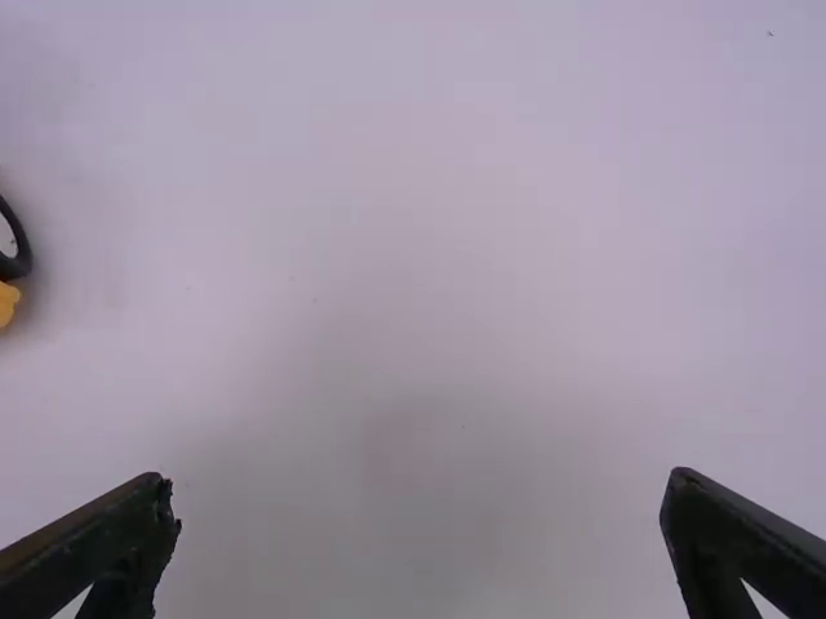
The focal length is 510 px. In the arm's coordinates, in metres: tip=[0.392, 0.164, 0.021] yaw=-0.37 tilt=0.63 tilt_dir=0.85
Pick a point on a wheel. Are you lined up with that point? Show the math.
Wheel: pixel (14, 243)
Going straight down, the gripper lands at: (371, 459)
Offset right in the picture ~ -0.093 m
Offset up in the picture ~ 0.058 m
Picture right, in the arm's axes = (cos(yaw), sin(yaw)) = (cos(-0.37), sin(-0.37)) = (0.932, -0.362)
Picture up, in the arm's axes = (-sin(yaw), cos(yaw)) = (0.362, 0.932)
Move = offset right * picture right + offset up * picture up = -0.093 * (0.932, -0.362) + 0.058 * (0.362, 0.932) = (-0.066, 0.088) m
Target = tip + move = (0.392, 0.164) + (-0.066, 0.088) = (0.326, 0.252) m
Length of the move = sqrt((-0.066)**2 + 0.088**2) = 0.110 m
Lined up (within 0.02 m)? 0.110 >= 0.02, so no
